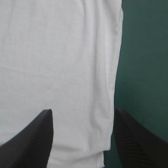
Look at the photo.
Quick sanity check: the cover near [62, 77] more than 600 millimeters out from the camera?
nope
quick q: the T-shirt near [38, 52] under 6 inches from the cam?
nope
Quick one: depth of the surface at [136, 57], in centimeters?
roughly 29.3 centimeters
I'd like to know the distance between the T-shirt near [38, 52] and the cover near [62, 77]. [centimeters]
roughly 6.7 centimeters
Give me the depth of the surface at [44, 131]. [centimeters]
roughly 10.0 centimeters
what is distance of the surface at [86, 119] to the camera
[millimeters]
roughly 306 millimeters
